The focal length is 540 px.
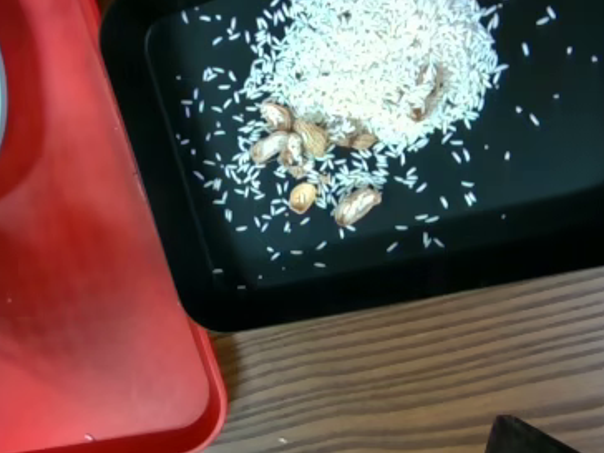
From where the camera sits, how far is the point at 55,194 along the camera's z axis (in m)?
0.326

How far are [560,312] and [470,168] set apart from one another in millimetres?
97

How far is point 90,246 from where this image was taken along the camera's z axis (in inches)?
13.09

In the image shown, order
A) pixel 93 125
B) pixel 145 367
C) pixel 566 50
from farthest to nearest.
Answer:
pixel 145 367, pixel 93 125, pixel 566 50

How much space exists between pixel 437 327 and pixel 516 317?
0.141 feet

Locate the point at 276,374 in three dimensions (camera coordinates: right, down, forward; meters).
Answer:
(-0.017, 0.095, 0.343)

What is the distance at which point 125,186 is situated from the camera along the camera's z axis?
32.1 centimetres

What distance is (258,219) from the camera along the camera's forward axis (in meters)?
0.318

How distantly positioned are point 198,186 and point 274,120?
0.197 ft

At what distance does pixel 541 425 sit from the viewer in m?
0.335

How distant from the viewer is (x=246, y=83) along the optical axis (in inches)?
11.77

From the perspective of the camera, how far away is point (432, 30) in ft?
0.931

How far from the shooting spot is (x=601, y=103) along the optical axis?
290 millimetres

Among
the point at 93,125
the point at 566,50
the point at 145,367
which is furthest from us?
the point at 145,367

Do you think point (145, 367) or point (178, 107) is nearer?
point (178, 107)

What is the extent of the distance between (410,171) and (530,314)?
0.347 ft

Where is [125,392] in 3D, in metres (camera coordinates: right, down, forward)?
(-0.122, 0.115, 0.356)

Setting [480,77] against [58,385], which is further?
[58,385]

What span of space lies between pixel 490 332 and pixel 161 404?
0.213 meters

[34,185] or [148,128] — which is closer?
[148,128]

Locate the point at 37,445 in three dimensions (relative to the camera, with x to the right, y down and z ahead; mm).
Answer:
(-198, 165, 376)

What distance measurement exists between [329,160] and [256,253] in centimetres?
7.0

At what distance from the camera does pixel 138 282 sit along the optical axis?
0.336 meters
